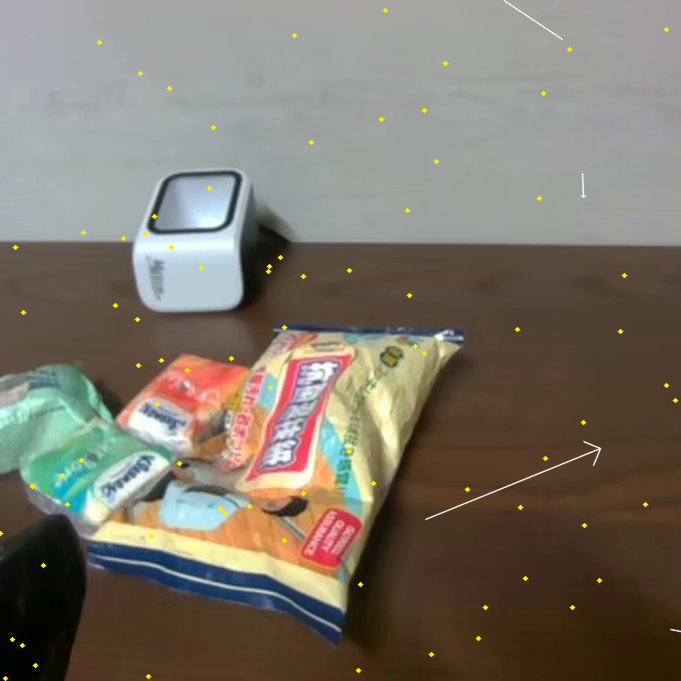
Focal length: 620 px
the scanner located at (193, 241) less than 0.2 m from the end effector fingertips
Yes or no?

No

